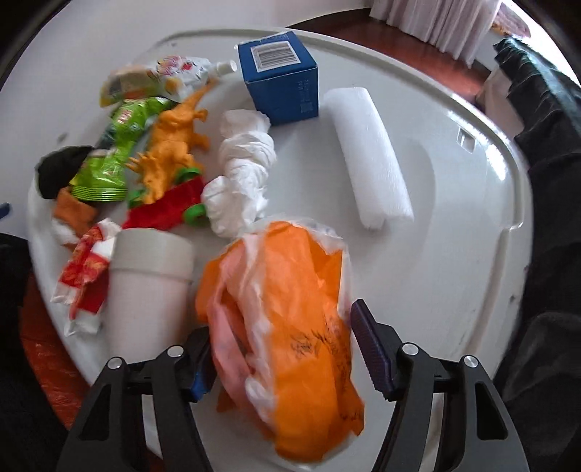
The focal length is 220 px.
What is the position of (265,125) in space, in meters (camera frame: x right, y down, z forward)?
(-0.018, -0.083, 0.128)

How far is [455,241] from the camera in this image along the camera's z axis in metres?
0.13

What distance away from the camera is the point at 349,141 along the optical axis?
0.13 metres

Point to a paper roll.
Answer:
(370, 156)

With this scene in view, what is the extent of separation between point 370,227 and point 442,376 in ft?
0.28

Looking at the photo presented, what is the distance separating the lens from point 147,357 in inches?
2.96

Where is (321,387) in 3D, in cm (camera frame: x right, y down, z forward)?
(1.1, 5.0, 7.1)

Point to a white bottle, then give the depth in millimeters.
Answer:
(145, 290), 80 millimeters

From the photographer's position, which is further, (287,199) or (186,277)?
(287,199)

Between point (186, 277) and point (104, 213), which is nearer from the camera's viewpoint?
point (186, 277)

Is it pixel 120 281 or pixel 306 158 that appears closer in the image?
pixel 120 281

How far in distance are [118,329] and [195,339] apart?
0.04m

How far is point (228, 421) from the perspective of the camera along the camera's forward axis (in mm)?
101

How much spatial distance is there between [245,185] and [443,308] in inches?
5.52

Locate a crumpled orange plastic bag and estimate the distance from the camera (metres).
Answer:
(287, 312), 0.076 metres

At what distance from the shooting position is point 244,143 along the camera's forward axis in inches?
4.50

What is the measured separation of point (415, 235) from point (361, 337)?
78 mm

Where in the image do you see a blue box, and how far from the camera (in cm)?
(280, 80), 10.5 cm

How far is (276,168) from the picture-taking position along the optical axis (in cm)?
14.1

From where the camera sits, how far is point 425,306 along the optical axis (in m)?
0.12

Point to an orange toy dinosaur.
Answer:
(174, 145)

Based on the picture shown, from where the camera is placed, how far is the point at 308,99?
12.5 cm
